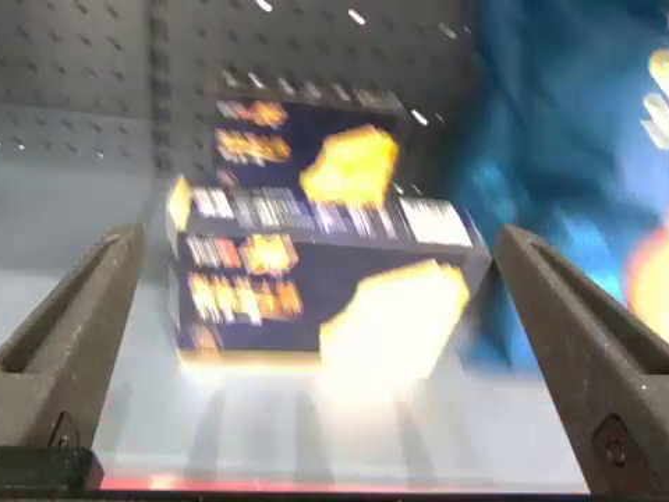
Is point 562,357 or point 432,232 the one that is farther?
point 432,232

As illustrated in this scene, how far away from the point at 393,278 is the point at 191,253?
11.1 centimetres

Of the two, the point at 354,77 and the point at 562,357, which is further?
the point at 354,77

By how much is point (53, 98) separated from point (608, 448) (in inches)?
17.41

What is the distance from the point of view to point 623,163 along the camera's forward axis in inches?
10.80

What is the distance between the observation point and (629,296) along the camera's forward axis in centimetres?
27.6

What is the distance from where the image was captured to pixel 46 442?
6.5 cm

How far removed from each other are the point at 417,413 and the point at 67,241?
0.909ft

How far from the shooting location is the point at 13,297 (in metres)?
0.276

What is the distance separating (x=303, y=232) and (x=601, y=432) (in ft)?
0.537

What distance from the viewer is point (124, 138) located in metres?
0.401

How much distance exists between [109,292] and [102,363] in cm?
1.5

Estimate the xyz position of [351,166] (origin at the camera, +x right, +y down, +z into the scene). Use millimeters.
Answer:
(15, -77, 416)

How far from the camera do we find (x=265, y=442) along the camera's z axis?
239mm

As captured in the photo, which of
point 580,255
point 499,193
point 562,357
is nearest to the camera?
point 562,357

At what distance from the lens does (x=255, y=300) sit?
25.3cm

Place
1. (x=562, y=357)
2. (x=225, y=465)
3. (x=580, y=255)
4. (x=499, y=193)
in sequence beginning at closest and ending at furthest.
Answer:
(x=562, y=357), (x=225, y=465), (x=580, y=255), (x=499, y=193)

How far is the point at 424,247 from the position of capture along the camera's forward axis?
0.248 metres

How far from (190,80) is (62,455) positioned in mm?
377

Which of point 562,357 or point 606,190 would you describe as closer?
point 562,357

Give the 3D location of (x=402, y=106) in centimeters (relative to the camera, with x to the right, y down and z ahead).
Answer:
(5.7, -12.4, 39.7)

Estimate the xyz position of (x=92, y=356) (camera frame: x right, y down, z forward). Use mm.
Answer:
(-46, 20, 83)

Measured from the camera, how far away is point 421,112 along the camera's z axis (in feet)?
1.419
